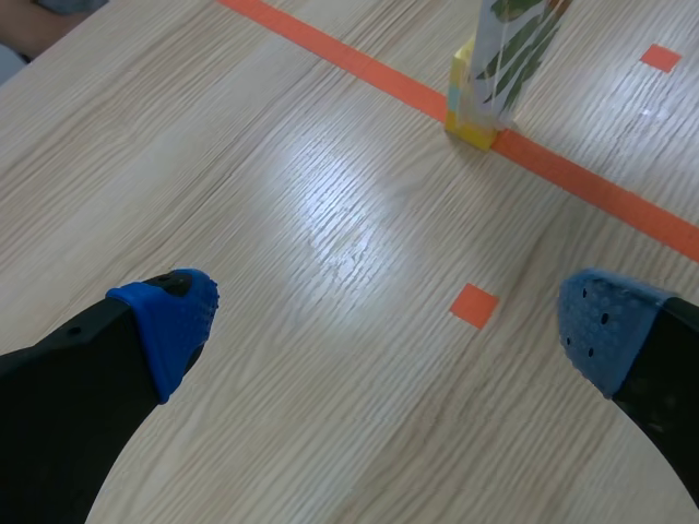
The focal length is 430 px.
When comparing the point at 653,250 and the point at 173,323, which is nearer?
the point at 173,323

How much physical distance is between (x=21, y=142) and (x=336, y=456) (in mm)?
307

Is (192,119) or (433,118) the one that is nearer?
(433,118)

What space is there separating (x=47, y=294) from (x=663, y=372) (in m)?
0.301

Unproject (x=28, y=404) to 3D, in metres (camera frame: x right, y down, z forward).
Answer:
(-0.047, 0.019, 0.061)

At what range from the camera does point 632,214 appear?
0.236 metres

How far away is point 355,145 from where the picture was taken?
0.891ft

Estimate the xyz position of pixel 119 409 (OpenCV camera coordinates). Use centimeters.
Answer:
(-4.4, 2.6, 8.0)

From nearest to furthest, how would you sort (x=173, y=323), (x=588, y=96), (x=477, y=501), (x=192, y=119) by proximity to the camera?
(x=173, y=323) → (x=477, y=501) → (x=588, y=96) → (x=192, y=119)

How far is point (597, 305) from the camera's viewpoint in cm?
9.2

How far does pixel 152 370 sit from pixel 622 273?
0.755 feet

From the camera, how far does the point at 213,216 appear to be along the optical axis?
264mm

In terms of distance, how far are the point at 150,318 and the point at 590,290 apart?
0.305ft

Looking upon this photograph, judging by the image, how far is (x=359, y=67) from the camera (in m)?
0.294

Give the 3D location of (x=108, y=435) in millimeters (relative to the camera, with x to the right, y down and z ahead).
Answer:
(-45, 30, 77)

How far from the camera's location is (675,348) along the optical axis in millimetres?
77

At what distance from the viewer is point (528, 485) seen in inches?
7.72

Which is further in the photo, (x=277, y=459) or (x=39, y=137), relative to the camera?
(x=39, y=137)

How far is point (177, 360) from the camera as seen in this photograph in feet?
0.313

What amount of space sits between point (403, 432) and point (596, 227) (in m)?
0.153

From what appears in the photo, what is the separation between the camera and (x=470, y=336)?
22.3 centimetres

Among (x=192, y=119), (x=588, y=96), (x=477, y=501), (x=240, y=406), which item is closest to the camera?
(x=477, y=501)

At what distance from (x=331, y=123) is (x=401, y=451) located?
0.200 meters
